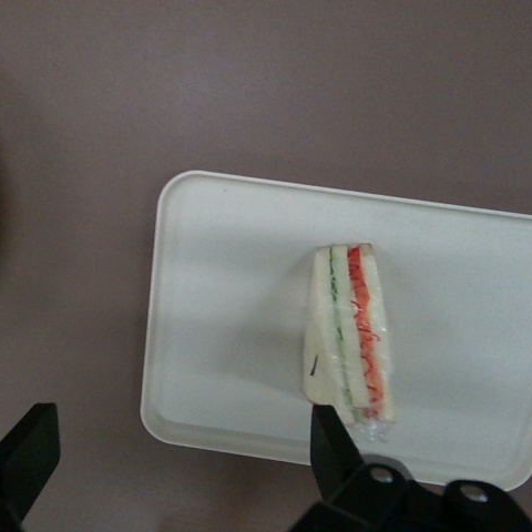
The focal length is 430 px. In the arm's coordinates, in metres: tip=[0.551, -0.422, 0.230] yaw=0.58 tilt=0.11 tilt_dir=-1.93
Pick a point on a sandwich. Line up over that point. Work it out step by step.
Sandwich: pixel (350, 334)
Going straight down, the gripper lands at: (227, 272)
Gap right in the image ≈ 0.097 m
Gap up in the image ≈ -0.033 m
Image right, in the arm's axes = (cos(yaw), sin(yaw)) = (cos(0.58), sin(0.58)) = (0.836, 0.548)
Image up, in the arm's axes = (-sin(yaw), cos(yaw)) = (-0.548, 0.836)
Move = gap right · image right + gap up · image up = 0.097 · (0.836, 0.548) + (-0.033) · (-0.548, 0.836) = (0.099, 0.026) m
Goal = tip + move = (0.551, -0.422) + (0.099, 0.026) = (0.650, -0.396) m
Length of the move = √(0.099² + 0.026²) = 0.102 m
Lined up to begin with (within 0.02 m)? 0.102 ≥ 0.02, so no
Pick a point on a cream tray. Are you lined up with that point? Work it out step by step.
Cream tray: pixel (228, 287)
Going straight down, the gripper lands at: (227, 272)
Gap right in the image ≈ 0.001 m
Gap up in the image ≈ -0.014 m
Image right, in the arm's axes = (cos(yaw), sin(yaw)) = (cos(0.58), sin(0.58)) = (0.836, 0.548)
Image up, in the arm's axes = (-sin(yaw), cos(yaw)) = (-0.548, 0.836)
Move = gap right · image right + gap up · image up = 0.001 · (0.836, 0.548) + (-0.014) · (-0.548, 0.836) = (0.009, -0.011) m
Goal = tip + move = (0.551, -0.422) + (0.009, -0.011) = (0.560, -0.433) m
Length of the move = √(0.009² + (-0.011)²) = 0.014 m
Lined up (within 0.02 m)? 0.014 < 0.02, so yes
